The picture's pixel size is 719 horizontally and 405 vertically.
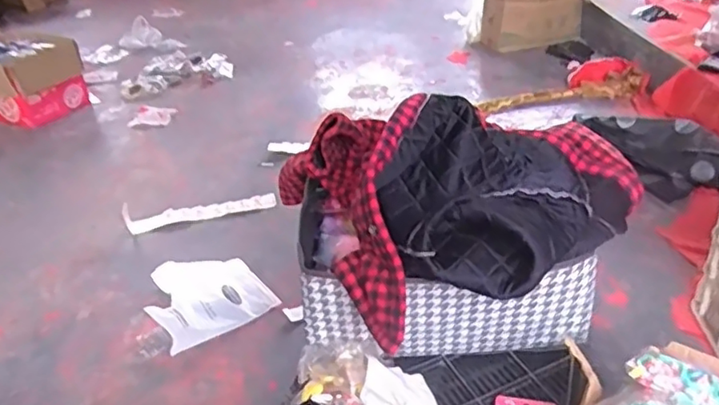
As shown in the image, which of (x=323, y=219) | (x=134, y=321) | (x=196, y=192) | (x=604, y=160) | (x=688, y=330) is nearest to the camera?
(x=604, y=160)

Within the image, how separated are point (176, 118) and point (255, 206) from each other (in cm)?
90.8

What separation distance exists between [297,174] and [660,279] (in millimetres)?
850

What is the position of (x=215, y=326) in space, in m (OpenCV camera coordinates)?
(-0.294, 0.253, 1.233)

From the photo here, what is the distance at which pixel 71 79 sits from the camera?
2.270 m

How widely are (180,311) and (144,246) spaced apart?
0.378 meters

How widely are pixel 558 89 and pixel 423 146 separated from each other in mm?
1519

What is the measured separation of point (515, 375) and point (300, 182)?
46.7 centimetres

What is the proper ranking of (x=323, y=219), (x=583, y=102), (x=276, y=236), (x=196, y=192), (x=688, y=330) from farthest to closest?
(x=583, y=102), (x=196, y=192), (x=276, y=236), (x=688, y=330), (x=323, y=219)

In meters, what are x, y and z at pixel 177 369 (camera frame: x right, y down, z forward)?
(-0.350, 0.321, 1.160)

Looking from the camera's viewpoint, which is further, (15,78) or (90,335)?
(15,78)

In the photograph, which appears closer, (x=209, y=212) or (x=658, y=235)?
(x=658, y=235)

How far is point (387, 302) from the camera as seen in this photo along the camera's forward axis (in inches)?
28.37

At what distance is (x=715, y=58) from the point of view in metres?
1.795

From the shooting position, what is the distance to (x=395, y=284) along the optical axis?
71.3 centimetres

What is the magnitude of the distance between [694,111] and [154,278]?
1556 millimetres

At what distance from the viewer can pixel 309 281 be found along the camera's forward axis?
80.2 cm

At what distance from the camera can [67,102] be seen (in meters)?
2.245

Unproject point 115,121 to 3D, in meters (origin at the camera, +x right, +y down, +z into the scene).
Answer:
(-0.918, -0.306, 2.272)

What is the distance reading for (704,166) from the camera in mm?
1490

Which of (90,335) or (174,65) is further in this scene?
(174,65)

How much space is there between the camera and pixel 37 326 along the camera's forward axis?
1.356m

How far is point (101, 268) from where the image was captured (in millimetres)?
1479
